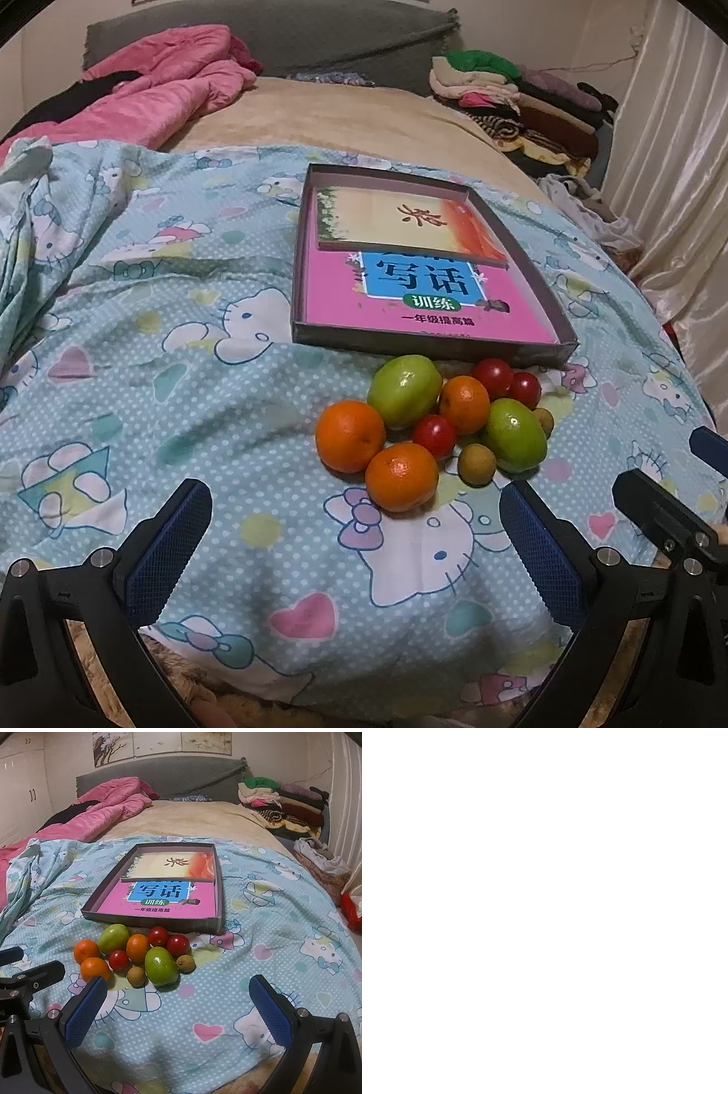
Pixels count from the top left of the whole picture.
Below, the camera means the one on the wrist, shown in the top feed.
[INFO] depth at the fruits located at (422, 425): 21 centimetres.
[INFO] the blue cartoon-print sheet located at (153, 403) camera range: 19 centimetres.
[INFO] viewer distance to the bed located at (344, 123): 68 centimetres.
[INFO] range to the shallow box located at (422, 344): 23 centimetres.
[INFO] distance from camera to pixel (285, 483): 17 centimetres.
